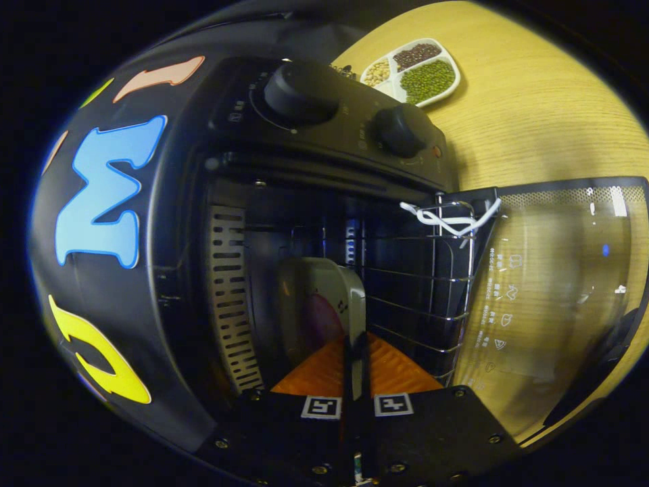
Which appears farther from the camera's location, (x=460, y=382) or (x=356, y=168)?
(x=460, y=382)

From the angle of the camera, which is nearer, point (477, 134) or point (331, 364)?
point (331, 364)

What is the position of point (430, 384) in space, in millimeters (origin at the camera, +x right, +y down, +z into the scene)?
(45, 72, 68)

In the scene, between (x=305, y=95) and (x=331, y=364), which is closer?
(x=305, y=95)

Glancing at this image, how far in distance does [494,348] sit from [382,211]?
0.534 feet

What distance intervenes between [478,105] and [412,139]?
119 millimetres

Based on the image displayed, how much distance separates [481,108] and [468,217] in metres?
0.135

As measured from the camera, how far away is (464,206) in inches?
4.16

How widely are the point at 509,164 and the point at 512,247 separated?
0.075m

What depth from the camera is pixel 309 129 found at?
0.276 feet

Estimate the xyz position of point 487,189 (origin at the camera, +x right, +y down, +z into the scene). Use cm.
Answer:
(9.7, -3.9, 10.0)

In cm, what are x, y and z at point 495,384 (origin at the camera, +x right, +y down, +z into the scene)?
(14.6, 14.4, 10.4)

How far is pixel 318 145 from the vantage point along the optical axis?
3.41 inches

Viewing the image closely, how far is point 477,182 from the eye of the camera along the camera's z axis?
140mm

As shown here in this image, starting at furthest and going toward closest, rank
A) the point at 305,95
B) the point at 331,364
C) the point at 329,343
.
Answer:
1. the point at 329,343
2. the point at 331,364
3. the point at 305,95

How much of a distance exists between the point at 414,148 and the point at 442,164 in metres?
0.047

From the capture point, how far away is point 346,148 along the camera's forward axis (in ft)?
0.307

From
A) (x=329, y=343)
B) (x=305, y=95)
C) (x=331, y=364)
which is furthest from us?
(x=329, y=343)

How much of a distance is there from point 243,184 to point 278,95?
1.86 inches

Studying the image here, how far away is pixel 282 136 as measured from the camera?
78 mm

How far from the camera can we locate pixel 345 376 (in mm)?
86

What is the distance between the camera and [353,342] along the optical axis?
4.94 inches

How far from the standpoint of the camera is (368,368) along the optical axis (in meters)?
0.091
